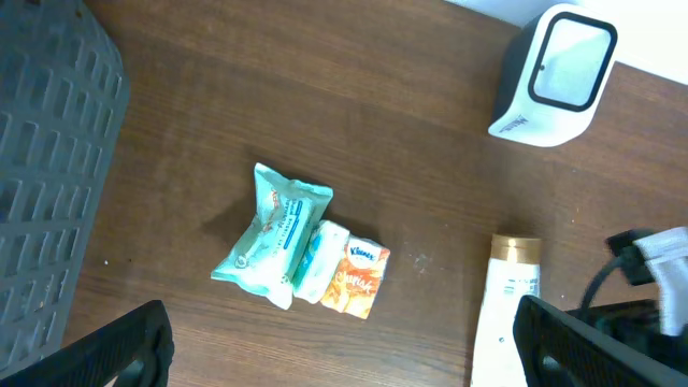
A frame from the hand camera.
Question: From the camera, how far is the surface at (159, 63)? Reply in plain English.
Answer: The range from the camera to the surface at (159, 63) is 363 mm.

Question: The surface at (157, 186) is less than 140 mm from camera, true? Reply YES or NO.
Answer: NO

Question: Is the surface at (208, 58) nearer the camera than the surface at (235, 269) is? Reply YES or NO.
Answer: NO

